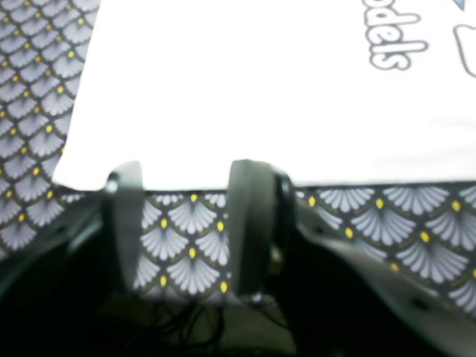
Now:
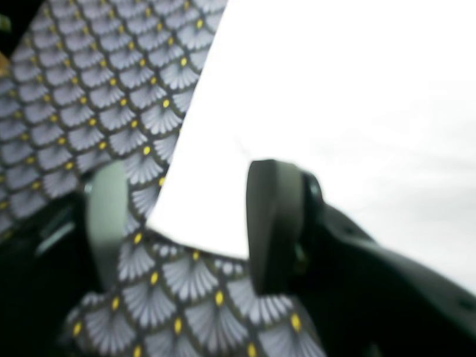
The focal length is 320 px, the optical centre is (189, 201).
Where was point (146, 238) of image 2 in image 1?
[56, 193]
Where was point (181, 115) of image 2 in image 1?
[73, 97]
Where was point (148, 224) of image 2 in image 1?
[53, 181]
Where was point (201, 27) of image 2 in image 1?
[82, 23]
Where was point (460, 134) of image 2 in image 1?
[264, 80]
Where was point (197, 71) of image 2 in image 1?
[82, 60]
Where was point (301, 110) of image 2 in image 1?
[162, 79]
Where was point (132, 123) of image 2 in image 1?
[35, 109]
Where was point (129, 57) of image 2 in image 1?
[26, 55]
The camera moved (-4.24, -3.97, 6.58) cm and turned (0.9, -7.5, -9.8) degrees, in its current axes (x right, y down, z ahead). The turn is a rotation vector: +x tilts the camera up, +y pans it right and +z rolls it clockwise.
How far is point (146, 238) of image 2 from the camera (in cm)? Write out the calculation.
Same point in image 1: (56, 193)
Lens distortion: small
Without the rotation = (56, 193) rotated by (-0.9, 7.5, 9.8) degrees = (105, 180)
Shift in y = 180 − 238 = -58 px
Pixels from centre = 180 − 201 = -21 px
Depth = (focal length × move down − pixels from centre × move ahead) / shift = (320 × (-3.97) − (-21) × 6.58) / (-58) = (-1270.4 − (-138.18)) / (-58) = -1132.22 / (-58) = 19.5 cm
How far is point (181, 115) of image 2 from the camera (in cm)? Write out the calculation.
Same point in image 1: (73, 97)
Lens distortion: small
Without the rotation = (73, 97) rotated by (-0.9, 7.5, 9.8) degrees = (137, 92)
Shift in x = 137 − 181 = -44 px
Pixels from centre = 137 − 189 = -52 px
Depth = (focal length × move right − pixels from centre × move ahead) / shift = (320 × (-4.24) − (-52) × 6.58) / (-44) = (-1356.8 − (-342.16)) / (-44) = -1014.64 / (-44) = 23.1 cm
